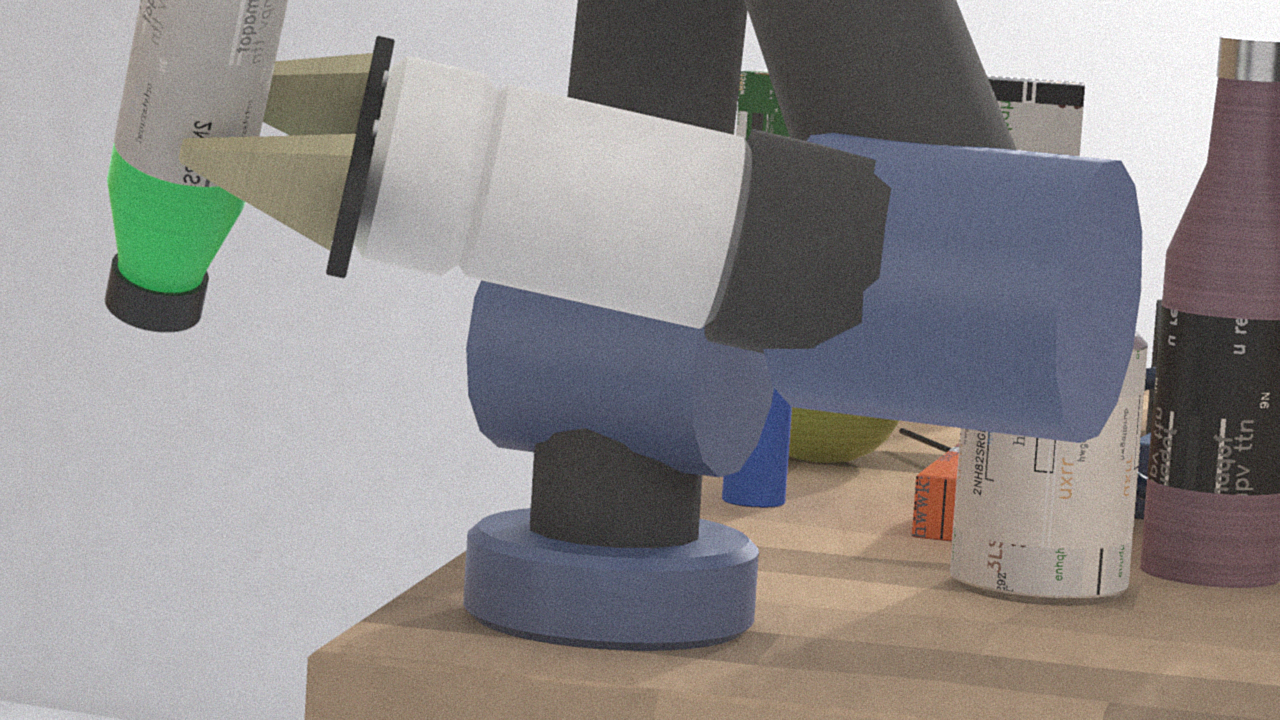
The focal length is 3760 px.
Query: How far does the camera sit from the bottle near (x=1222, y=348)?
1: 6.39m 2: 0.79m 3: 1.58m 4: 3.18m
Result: 3
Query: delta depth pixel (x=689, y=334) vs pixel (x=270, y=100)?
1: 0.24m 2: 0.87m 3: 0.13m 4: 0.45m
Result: 1
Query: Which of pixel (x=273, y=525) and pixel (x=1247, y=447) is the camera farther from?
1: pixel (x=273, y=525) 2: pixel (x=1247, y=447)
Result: 1
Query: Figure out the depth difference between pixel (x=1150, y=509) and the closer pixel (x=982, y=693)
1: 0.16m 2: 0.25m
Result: 2
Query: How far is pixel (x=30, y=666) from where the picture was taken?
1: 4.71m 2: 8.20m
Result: 1
